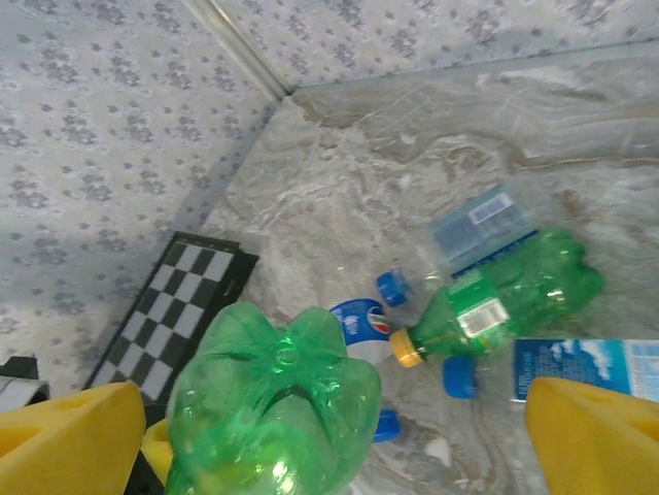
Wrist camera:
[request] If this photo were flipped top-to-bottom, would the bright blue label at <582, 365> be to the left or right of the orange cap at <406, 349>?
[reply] right
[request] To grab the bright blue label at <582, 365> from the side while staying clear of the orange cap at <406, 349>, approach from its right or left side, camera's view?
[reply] right
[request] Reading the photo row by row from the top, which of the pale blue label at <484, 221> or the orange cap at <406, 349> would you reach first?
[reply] the pale blue label
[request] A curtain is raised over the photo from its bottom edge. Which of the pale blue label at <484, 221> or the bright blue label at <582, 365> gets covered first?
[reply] the bright blue label
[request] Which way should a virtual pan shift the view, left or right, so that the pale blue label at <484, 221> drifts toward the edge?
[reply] left
